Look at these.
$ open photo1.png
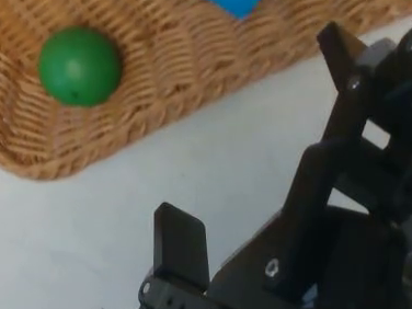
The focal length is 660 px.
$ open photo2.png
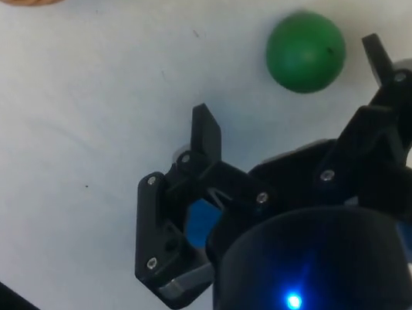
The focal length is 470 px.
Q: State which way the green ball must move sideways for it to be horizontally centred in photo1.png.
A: right
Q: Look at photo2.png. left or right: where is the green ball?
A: right
